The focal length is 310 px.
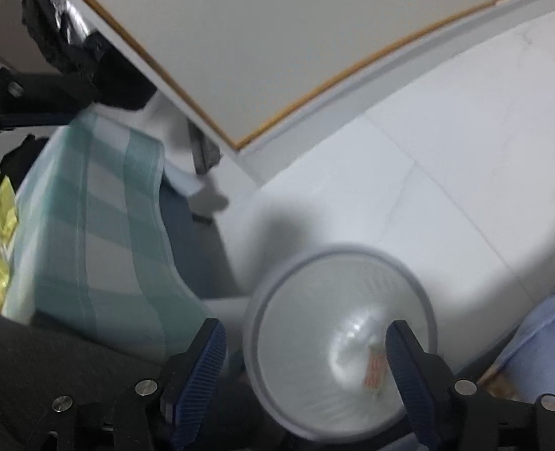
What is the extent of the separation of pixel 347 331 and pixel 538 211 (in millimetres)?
413

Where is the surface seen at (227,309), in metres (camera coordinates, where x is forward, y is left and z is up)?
(0.438, 0.074, -0.121)

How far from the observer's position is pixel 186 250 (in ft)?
1.77

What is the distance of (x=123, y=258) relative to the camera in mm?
364

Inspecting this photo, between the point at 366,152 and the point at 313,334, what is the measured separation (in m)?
0.42

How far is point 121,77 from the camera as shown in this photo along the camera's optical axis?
55.1cm

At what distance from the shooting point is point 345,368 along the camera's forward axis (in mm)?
415

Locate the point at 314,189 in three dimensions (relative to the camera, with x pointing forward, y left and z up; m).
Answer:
(0.675, -0.079, 0.080)

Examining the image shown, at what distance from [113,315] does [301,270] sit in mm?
214

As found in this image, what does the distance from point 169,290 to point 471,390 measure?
38.2 cm

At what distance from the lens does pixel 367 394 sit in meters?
0.38

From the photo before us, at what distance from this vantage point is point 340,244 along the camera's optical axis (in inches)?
12.63

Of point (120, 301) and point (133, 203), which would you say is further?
point (133, 203)

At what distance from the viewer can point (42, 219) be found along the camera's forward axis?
0.942 ft

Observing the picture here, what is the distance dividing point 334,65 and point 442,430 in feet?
2.15

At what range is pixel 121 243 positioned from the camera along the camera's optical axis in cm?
37.8

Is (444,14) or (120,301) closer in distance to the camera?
(120,301)

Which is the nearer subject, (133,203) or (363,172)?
(133,203)

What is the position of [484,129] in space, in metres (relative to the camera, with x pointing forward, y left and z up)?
(0.529, -0.432, 0.213)

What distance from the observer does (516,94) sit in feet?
1.70

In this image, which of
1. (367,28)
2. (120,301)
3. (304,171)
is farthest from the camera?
(304,171)

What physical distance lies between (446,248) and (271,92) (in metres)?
0.44

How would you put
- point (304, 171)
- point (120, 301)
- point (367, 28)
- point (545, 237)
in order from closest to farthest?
point (120, 301)
point (545, 237)
point (367, 28)
point (304, 171)
